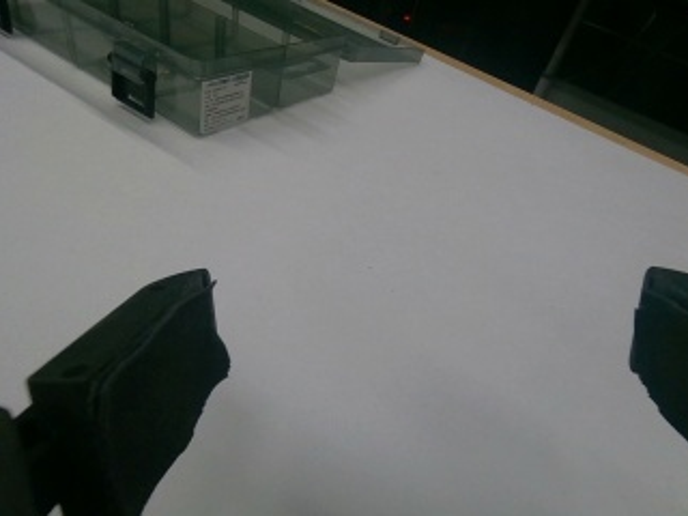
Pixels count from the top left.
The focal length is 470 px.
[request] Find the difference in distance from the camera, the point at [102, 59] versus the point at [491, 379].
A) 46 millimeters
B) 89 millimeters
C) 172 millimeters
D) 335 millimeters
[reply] B) 89 millimeters
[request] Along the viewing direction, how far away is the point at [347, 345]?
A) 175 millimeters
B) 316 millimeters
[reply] A) 175 millimeters
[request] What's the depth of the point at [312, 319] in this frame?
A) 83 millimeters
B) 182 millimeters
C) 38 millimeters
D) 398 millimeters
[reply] B) 182 millimeters
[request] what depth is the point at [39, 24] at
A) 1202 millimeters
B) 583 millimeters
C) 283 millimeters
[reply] C) 283 millimeters
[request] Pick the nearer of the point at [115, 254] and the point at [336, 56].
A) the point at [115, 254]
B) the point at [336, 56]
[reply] A) the point at [115, 254]
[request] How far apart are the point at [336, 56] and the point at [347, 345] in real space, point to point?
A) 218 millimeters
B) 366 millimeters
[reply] A) 218 millimeters
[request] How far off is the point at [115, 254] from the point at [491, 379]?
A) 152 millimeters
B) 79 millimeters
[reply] A) 152 millimeters
